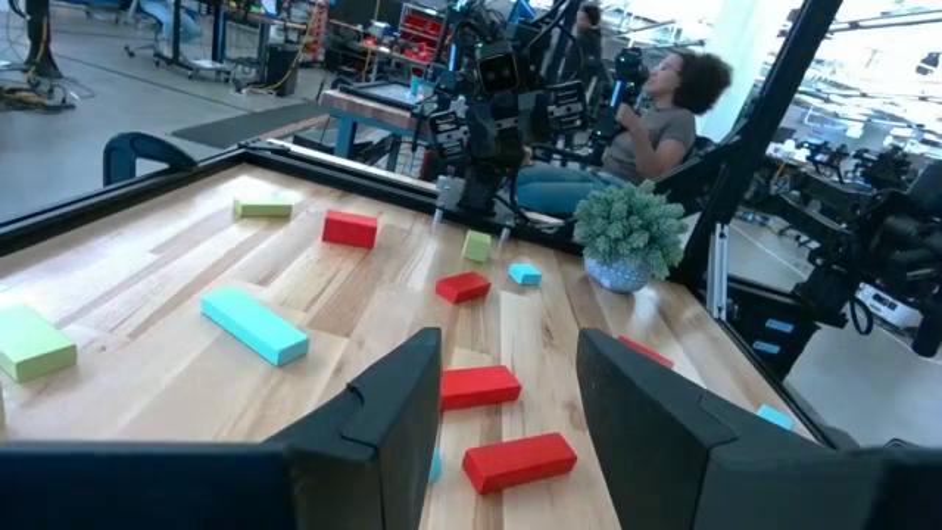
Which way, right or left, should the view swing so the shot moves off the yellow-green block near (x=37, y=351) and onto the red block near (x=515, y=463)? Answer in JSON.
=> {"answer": "right"}
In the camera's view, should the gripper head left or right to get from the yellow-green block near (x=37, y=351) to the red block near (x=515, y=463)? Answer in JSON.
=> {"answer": "right"}
